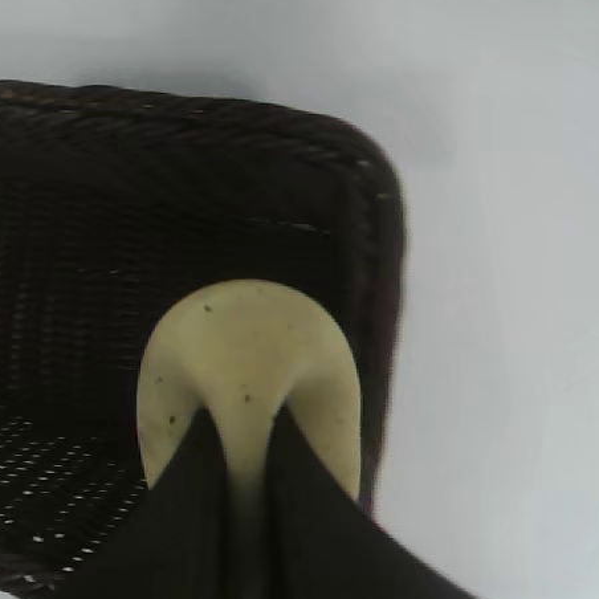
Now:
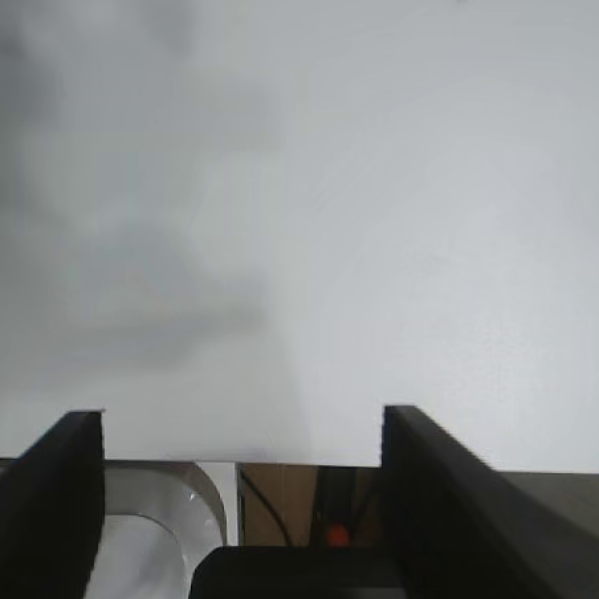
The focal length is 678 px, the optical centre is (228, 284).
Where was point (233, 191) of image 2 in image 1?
out of view
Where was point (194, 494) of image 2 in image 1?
out of view
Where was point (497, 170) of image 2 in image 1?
out of view
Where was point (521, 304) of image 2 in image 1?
out of view
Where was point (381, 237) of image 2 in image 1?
out of view
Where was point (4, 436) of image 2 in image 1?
out of view
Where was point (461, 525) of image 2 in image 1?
on the gripper
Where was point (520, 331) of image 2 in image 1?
out of view
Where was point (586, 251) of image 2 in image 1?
out of view
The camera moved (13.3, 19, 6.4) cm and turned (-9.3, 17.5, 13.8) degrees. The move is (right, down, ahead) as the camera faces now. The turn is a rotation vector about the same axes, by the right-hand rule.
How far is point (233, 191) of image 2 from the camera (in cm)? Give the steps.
In image 1: out of view, so can't triangulate
Depth ≈ 25.7 cm
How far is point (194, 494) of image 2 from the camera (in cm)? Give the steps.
In image 1: out of view, so can't triangulate
Depth ≈ 38.8 cm
